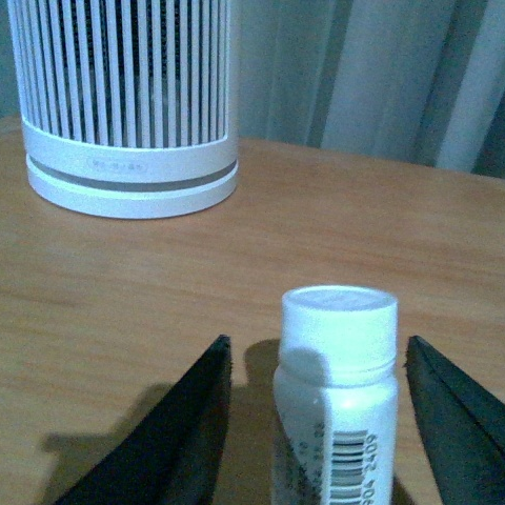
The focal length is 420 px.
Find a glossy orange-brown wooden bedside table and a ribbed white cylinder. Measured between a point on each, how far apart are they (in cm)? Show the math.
Glossy orange-brown wooden bedside table: pixel (470, 262), depth: about 23.9 cm
Ribbed white cylinder: pixel (122, 104), depth: about 20.3 cm
Gap in the image plane: about 20.1 cm
Depth gap = 23.9 - 20.3 = 3.6 cm
Total distance = sqrt(gap in the image plane^2 + depth gap^2) = sqrt(20.1^2 + 3.6^2) = 20.4 cm
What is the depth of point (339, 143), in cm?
47.4
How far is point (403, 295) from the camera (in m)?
0.201
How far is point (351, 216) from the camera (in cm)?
26.9
